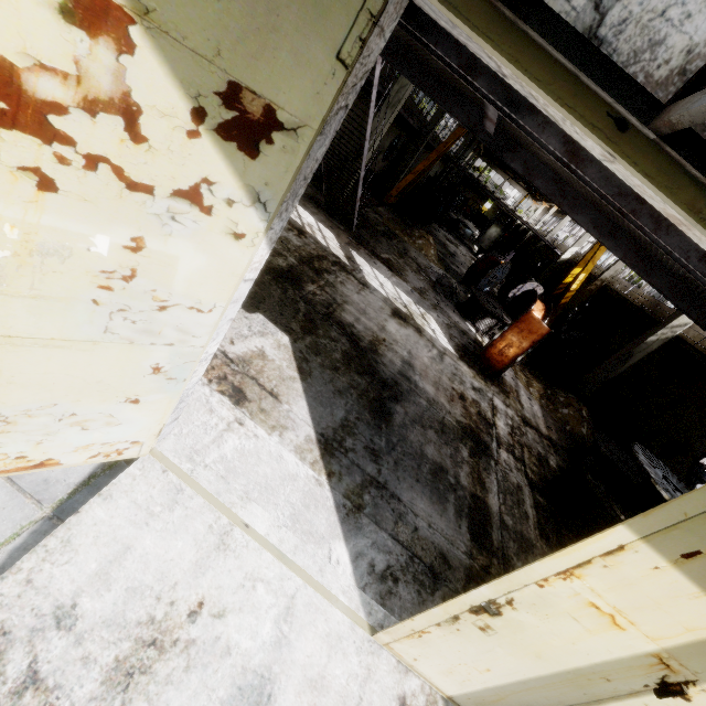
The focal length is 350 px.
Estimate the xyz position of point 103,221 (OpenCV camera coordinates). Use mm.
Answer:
(-1166, -615, 1647)

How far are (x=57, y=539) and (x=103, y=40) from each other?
3297 millimetres

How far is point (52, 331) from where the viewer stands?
195 centimetres

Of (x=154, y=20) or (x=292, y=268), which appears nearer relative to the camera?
(x=154, y=20)

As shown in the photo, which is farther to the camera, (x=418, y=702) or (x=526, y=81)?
(x=418, y=702)

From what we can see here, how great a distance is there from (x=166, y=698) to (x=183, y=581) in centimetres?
72

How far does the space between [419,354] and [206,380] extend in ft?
18.1

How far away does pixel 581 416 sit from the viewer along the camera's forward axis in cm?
1158

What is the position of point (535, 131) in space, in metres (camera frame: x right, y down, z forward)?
(0.98, -1.18, 1.89)

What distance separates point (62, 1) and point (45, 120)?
382 millimetres

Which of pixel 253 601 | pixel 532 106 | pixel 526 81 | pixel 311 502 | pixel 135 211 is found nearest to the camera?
pixel 526 81

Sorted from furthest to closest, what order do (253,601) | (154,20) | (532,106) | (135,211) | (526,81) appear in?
1. (253,601)
2. (532,106)
3. (135,211)
4. (526,81)
5. (154,20)

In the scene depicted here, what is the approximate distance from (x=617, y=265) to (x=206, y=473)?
2230 centimetres

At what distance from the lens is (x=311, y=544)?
3730 millimetres

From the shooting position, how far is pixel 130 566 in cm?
287

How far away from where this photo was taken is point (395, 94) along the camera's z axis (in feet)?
39.3

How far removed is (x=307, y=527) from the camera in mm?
3830

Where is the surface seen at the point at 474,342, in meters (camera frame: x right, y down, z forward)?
(4.15, -0.36, 12.03)

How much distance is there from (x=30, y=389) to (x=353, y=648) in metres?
3.42

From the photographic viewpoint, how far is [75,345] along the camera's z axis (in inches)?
82.2

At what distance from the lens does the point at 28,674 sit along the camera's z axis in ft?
7.61

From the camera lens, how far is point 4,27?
3.62 ft

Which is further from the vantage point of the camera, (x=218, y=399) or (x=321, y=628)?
(x=218, y=399)
